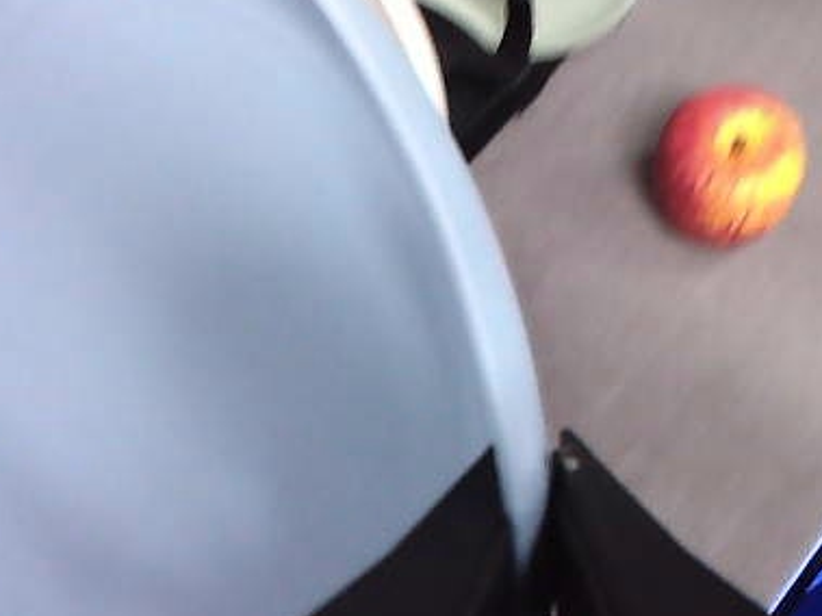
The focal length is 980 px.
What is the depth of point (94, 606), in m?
0.198
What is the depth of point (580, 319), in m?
0.494
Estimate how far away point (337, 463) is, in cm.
16.3
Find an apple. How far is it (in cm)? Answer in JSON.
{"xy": [729, 155], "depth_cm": 46.8}
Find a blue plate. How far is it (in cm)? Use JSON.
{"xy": [176, 317], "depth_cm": 18.1}
